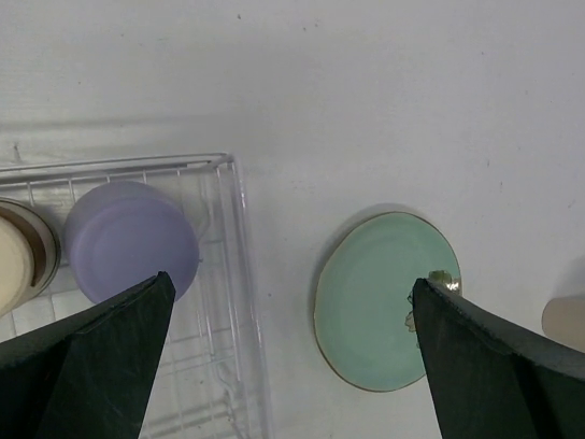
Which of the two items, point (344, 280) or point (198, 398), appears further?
point (344, 280)

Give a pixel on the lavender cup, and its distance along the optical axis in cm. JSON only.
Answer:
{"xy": [132, 238], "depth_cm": 21.0}

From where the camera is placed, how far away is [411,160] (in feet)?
1.611

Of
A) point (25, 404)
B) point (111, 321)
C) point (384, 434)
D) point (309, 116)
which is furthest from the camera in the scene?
point (384, 434)

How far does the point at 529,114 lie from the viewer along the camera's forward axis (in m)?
0.569

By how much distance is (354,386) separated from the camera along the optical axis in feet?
1.457

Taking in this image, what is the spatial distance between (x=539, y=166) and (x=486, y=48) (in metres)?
0.179

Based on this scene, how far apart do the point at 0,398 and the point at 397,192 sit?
0.453 m

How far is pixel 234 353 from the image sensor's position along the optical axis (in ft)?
1.353

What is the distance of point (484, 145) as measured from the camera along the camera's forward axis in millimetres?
537

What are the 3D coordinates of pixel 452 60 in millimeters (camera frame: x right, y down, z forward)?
(195, -194, 512)

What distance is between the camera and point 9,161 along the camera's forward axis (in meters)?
0.340

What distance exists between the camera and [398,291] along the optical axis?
0.479 meters

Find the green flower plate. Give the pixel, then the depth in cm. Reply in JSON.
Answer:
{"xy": [385, 302], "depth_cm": 47.2}

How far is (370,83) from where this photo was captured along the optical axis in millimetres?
468

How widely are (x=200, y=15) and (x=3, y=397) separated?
39.3 cm

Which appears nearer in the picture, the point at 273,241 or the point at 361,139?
the point at 273,241

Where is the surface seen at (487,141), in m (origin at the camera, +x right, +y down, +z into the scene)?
(0.253, -0.101, 0.538)

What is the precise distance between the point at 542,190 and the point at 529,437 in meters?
0.609
